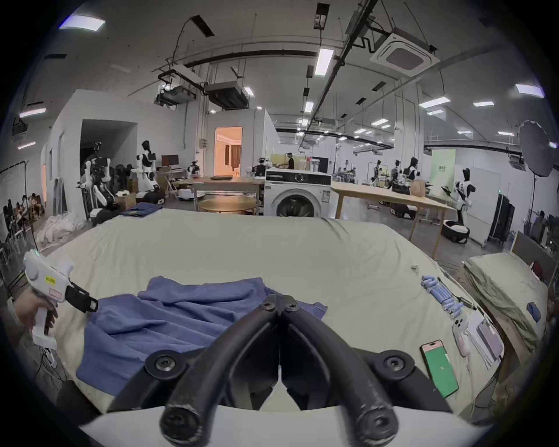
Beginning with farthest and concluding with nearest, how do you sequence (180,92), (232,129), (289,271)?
1. (232,129)
2. (180,92)
3. (289,271)

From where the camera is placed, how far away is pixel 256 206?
1810mm

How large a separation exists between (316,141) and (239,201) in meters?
6.760

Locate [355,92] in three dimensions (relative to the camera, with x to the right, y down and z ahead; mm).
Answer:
(3744, -6496, 5917)

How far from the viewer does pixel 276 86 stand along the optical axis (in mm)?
6382

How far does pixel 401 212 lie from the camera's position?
3.332 m

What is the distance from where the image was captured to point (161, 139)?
13.369 feet

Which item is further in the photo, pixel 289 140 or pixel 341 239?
pixel 289 140

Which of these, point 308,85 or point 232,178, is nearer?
point 232,178

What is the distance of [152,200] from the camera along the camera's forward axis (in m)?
2.906

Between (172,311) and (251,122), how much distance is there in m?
6.565

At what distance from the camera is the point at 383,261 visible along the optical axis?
58.4 cm

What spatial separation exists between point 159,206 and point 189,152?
5.325 m

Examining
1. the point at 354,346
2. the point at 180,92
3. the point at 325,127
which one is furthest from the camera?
the point at 325,127

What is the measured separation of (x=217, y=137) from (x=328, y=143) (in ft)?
16.570

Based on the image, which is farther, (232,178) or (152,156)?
(152,156)

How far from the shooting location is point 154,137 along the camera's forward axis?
374.8 centimetres

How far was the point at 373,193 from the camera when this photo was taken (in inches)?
52.42

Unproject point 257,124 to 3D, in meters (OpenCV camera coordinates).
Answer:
(-0.815, -3.723, 5.462)

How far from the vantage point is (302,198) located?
1453mm

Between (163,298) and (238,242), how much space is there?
0.399m

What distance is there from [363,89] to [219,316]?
9239 mm

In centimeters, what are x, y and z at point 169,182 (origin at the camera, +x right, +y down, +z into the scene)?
(-300.6, -112.8, 381.2)
